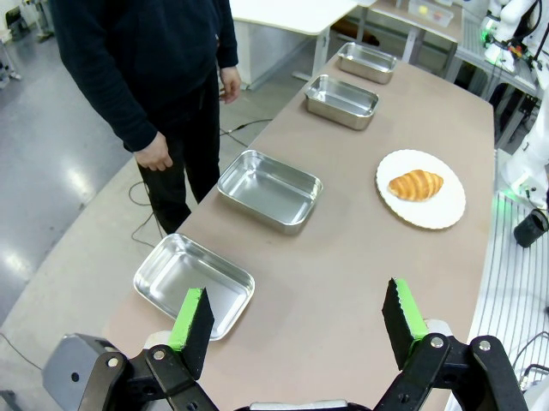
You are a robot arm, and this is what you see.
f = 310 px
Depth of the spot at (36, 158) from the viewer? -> ~190 cm
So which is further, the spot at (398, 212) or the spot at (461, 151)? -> the spot at (461, 151)
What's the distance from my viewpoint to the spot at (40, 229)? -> ~157 cm
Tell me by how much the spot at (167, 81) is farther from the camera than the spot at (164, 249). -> ~14 cm
